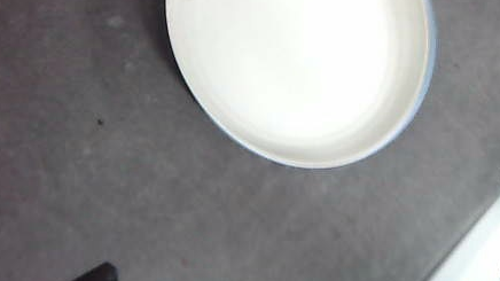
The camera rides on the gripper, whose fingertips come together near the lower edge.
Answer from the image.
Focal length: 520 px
(1) Is the white plate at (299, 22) further left than the gripper is?
Solution: yes
(2) In the approach direction, what's the distance between the fingertips and the white plate?
Solution: 29.5 cm
